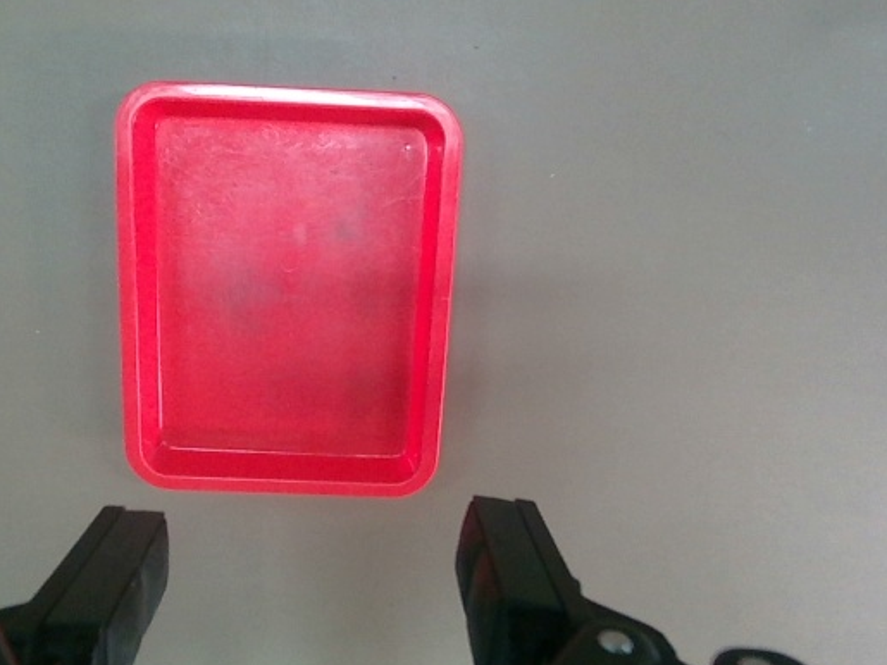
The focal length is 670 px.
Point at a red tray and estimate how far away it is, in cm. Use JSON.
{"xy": [290, 283], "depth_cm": 55.9}
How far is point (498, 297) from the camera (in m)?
0.565
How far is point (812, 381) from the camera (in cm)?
58.5
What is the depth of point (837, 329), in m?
0.575
